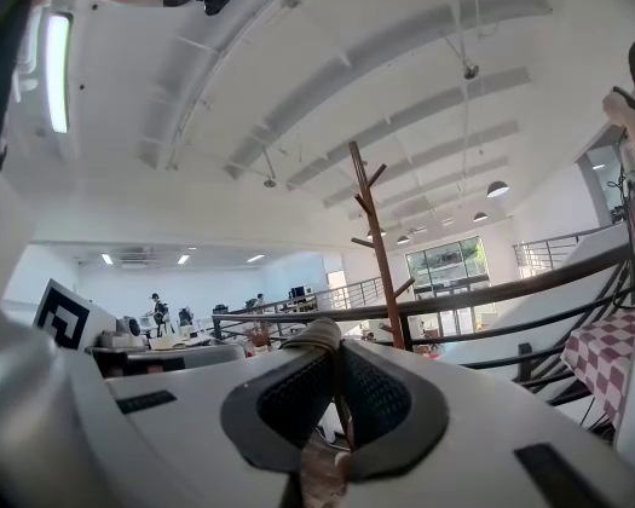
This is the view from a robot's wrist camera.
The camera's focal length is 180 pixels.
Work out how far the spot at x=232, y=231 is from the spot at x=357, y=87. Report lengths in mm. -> ~3714mm
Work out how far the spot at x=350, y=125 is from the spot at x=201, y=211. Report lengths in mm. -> ~3428mm
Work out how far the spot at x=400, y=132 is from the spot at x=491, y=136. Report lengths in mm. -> ~2150mm
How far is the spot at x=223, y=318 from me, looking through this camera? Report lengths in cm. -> ~243.7cm
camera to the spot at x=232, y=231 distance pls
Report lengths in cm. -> ~411.7cm
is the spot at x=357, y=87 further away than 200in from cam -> no
